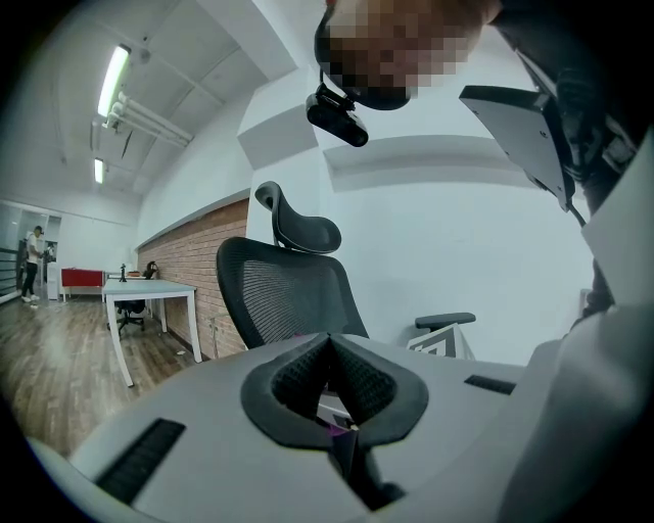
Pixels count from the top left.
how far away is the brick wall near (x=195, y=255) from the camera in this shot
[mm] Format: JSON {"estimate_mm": 1284}
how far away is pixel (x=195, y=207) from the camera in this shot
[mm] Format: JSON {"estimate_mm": 1100}
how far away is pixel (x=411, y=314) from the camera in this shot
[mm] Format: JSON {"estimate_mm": 590}
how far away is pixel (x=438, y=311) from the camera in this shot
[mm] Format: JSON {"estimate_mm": 546}
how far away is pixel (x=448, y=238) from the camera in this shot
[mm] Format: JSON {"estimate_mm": 553}
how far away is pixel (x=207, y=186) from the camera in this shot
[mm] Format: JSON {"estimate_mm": 1043}
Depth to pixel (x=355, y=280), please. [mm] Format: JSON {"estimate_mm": 693}
